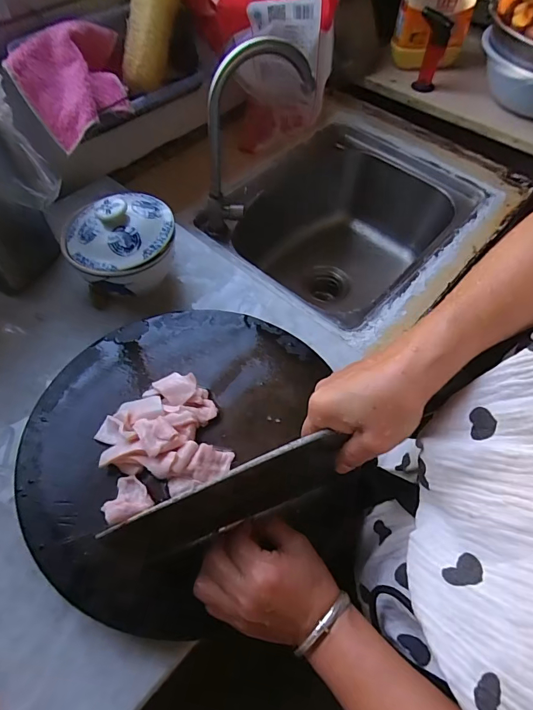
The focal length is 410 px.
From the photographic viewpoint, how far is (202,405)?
1.407 ft

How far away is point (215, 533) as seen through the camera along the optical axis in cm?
36.3

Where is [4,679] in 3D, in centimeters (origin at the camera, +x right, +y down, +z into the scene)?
(-22.6, 28.0, 33.8)

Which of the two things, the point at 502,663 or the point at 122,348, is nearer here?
the point at 502,663

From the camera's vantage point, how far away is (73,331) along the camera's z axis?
52.9 centimetres

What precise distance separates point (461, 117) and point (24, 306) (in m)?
0.87

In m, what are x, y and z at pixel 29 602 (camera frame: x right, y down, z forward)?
(-0.222, 0.232, 0.371)

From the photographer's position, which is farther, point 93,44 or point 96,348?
point 93,44

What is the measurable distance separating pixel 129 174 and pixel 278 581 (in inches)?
30.97

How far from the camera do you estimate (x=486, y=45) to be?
0.77 meters

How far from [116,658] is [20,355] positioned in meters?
0.36

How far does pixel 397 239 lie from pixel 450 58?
37.8 centimetres

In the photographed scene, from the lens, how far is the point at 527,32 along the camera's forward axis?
0.70 meters

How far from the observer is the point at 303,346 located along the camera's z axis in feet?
1.58

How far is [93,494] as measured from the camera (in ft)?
1.25

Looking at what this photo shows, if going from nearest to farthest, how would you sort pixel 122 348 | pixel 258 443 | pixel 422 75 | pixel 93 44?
1. pixel 258 443
2. pixel 122 348
3. pixel 93 44
4. pixel 422 75

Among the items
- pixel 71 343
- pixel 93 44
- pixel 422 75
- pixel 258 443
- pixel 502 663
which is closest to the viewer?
pixel 502 663

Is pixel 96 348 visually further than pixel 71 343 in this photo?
No

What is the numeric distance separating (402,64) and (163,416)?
941mm

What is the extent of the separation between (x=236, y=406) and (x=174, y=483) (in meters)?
0.10

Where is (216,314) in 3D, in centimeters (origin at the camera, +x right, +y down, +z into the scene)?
(-6.2, -4.8, 50.4)

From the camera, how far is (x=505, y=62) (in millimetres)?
749

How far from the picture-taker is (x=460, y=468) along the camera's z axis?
0.27m
